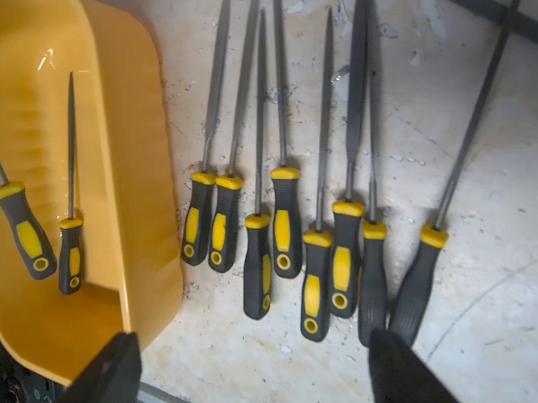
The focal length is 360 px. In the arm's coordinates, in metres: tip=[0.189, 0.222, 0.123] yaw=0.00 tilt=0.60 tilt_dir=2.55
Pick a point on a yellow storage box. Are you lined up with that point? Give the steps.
Yellow storage box: pixel (137, 112)
Spot straight below the gripper: (353, 226)
Gap right in the image ≈ -0.125 m
Gap up in the image ≈ 0.054 m
Image right, in the arm's axes = (cos(yaw), sin(yaw)) = (cos(0.00), sin(0.00)) = (1.000, 0.000)
Image up, in the arm's axes = (-sin(yaw), cos(yaw)) = (0.000, 1.000)
Move = gap right * image right + gap up * image up = -0.125 * (1.000, 0.000) + 0.054 * (0.000, 1.000) = (-0.125, 0.054) m
Goal = tip + move = (0.189, 0.222) + (-0.125, 0.054) = (0.064, 0.276) m
Length of the move = sqrt((-0.125)^2 + 0.054^2) = 0.136 m
Lined up (within 0.02 m)? 0.136 >= 0.02, so no
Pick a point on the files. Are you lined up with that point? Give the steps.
Files: pixel (285, 223)
Spot straight below the gripper: (353, 226)
Gap right in the image ≈ -0.037 m
Gap up in the image ≈ -0.004 m
Image right, in the arm's axes = (cos(yaw), sin(yaw)) = (cos(0.00), sin(0.00)) = (1.000, 0.000)
Image up, in the arm's axes = (-sin(yaw), cos(yaw)) = (0.000, 1.000)
Move = gap right * image right + gap up * image up = -0.037 * (1.000, 0.000) + (-0.004) * (0.000, 1.000) = (-0.037, -0.004) m
Goal = tip + move = (0.189, 0.222) + (-0.037, -0.004) = (0.152, 0.218) m
Length of the move = sqrt((-0.037)^2 + (-0.004)^2) = 0.037 m
Lined up (within 0.02 m)? 0.037 >= 0.02, so no
